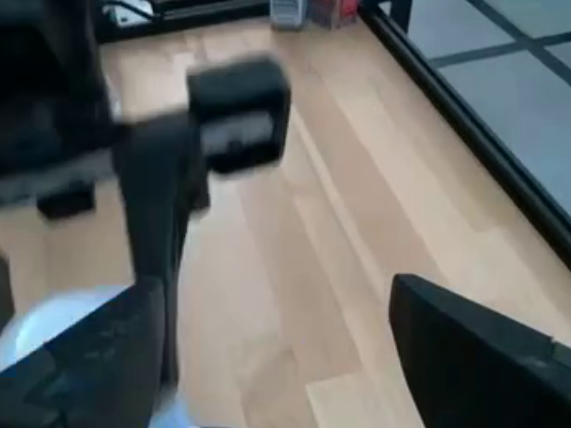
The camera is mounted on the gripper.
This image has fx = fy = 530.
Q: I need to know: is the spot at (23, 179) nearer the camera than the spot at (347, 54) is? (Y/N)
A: Y
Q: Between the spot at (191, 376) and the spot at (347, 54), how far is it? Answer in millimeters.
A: Just about 460 millimetres.
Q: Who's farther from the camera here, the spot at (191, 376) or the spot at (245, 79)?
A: The spot at (191, 376) sits farther back.
